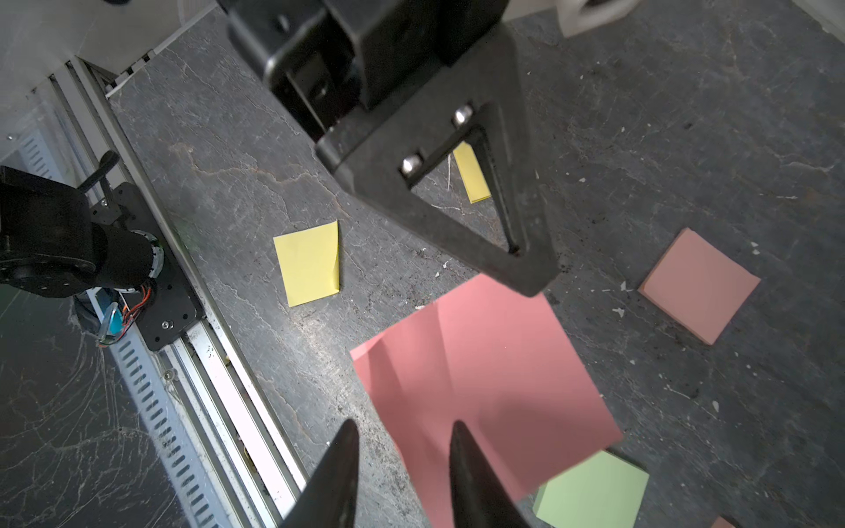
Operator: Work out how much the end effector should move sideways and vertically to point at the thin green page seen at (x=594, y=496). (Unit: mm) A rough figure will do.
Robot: right 172, down 212
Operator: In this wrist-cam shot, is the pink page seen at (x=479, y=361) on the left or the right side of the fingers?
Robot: right
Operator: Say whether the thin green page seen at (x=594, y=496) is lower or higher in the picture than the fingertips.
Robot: lower
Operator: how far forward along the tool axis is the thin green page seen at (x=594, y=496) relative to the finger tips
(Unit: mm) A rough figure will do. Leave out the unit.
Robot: 94
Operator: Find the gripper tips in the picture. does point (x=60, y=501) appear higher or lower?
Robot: lower
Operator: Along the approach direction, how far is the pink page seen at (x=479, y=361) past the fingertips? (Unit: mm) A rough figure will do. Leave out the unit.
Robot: 22
